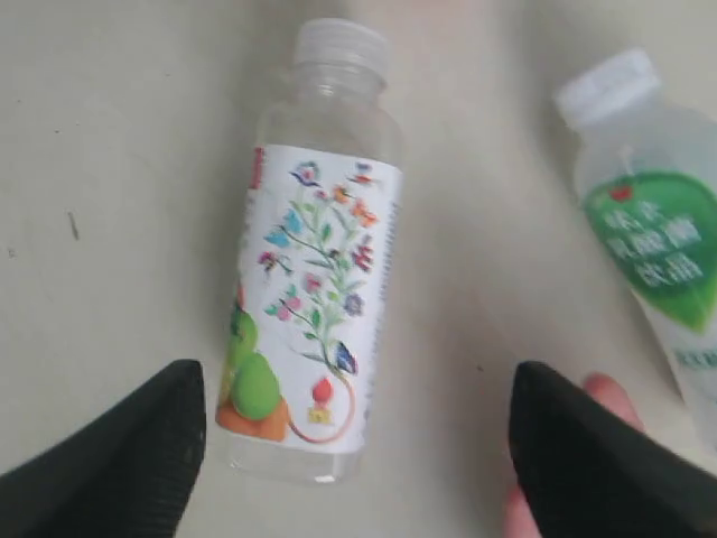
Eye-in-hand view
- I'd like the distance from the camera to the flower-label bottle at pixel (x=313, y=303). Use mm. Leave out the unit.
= 206
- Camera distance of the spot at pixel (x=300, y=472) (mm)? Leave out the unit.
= 207
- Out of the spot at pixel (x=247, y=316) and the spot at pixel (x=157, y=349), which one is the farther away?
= spot at pixel (x=157, y=349)
